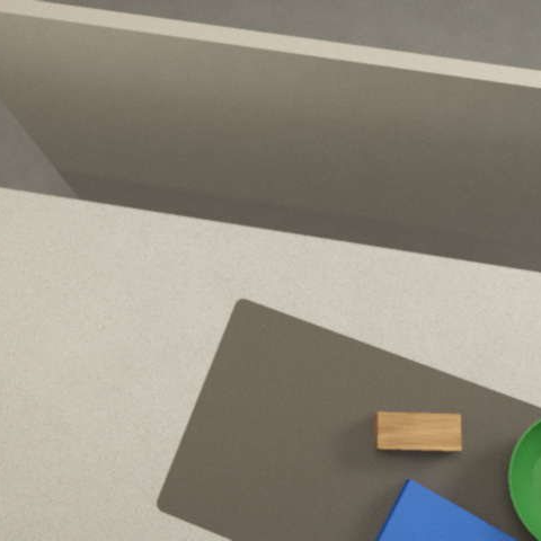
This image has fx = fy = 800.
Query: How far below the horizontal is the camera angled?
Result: Around 76°.
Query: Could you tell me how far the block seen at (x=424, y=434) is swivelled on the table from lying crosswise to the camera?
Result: Around 2°.
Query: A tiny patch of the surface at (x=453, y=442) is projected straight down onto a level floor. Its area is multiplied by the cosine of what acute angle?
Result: Around 0°.
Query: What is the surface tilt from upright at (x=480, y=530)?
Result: Around 90°.
